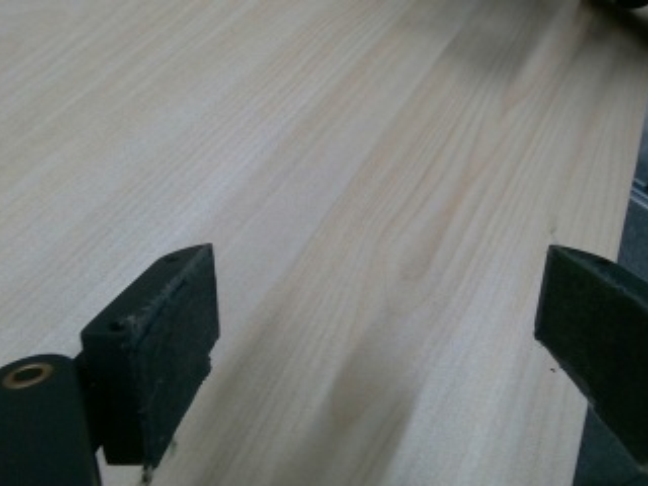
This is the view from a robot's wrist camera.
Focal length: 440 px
For the spot at pixel (347, 59) and the spot at pixel (450, 300), which is farther from the camera?
[1] the spot at pixel (347, 59)
[2] the spot at pixel (450, 300)
1
For the spot at pixel (227, 270) and the spot at pixel (165, 280), which is farther from the camera?
[1] the spot at pixel (227, 270)
[2] the spot at pixel (165, 280)
1
For the spot at pixel (146, 329) and the spot at pixel (7, 316), which is farther from the camera?
[1] the spot at pixel (7, 316)
[2] the spot at pixel (146, 329)
1
